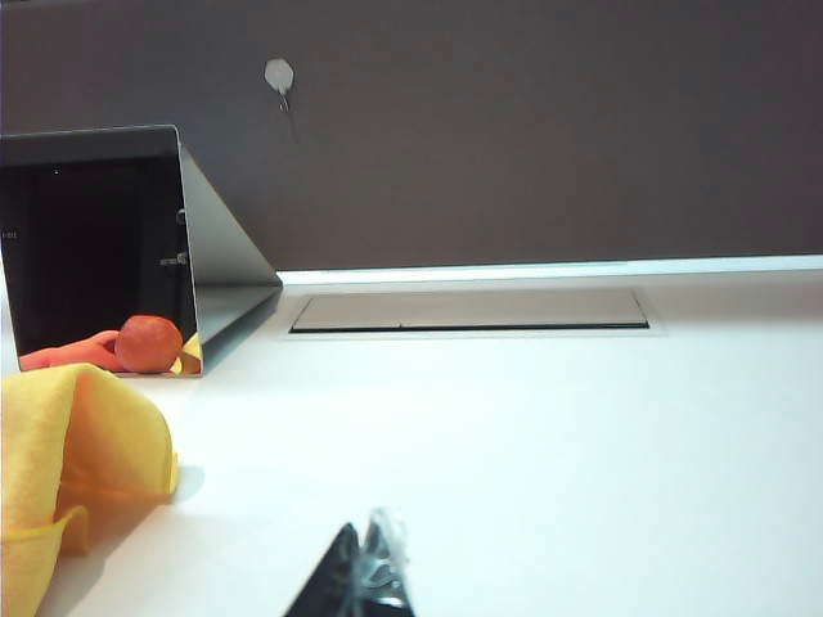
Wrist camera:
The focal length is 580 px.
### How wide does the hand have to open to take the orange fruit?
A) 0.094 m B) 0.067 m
B)

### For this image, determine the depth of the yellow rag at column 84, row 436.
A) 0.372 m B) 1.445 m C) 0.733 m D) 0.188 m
A)

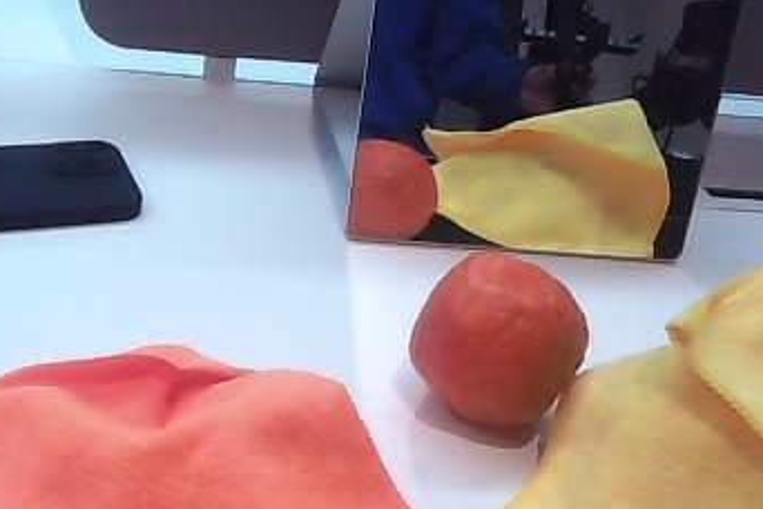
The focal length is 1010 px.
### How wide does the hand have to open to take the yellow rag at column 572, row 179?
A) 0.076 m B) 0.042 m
A)

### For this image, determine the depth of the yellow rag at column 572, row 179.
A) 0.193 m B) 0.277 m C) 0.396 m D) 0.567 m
D)

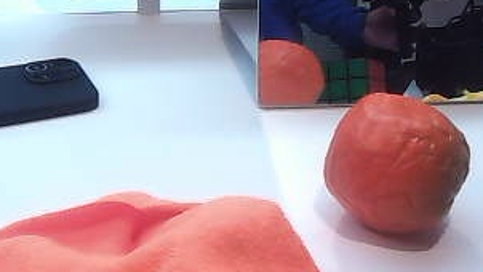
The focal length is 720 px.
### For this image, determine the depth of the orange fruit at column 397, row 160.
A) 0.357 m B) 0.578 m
A)

